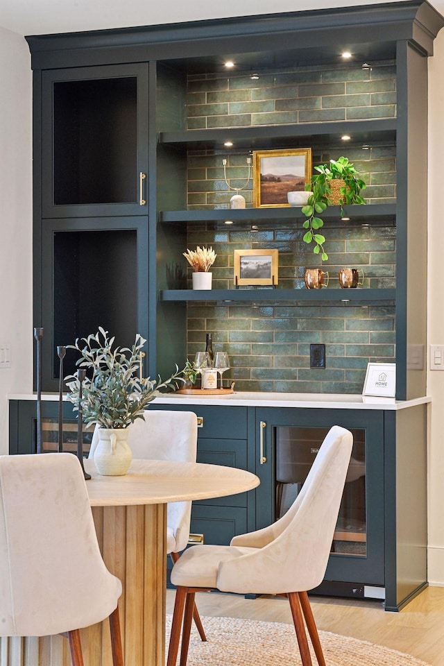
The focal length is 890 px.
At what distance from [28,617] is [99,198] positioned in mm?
3008

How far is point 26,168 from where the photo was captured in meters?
4.54

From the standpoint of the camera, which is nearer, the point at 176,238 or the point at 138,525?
the point at 138,525

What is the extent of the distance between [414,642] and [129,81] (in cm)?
296

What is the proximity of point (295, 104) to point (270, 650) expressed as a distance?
8.75 ft

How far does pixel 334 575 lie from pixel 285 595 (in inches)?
48.8

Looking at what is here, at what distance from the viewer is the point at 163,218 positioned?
442 cm

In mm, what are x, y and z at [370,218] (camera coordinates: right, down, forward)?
(726, -560, 4367)

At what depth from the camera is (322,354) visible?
14.8 ft

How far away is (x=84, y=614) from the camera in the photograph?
2318 mm

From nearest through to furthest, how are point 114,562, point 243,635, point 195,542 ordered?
point 114,562 < point 243,635 < point 195,542

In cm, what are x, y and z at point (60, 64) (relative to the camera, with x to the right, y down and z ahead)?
(-81, -136, 449)

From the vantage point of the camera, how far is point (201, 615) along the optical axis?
3.79 meters

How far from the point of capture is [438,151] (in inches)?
170

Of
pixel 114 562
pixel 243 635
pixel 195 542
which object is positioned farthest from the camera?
pixel 195 542

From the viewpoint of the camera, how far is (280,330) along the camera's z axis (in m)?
4.61

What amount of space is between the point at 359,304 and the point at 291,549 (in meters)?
1.98

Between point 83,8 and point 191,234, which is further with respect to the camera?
point 191,234

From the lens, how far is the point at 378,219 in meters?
4.37

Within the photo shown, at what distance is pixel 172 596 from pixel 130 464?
143 centimetres

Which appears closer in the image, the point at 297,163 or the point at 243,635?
the point at 243,635

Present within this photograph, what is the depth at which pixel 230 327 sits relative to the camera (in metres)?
4.71

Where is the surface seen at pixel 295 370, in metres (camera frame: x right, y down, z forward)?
(0.38, 0.19, 4.57)
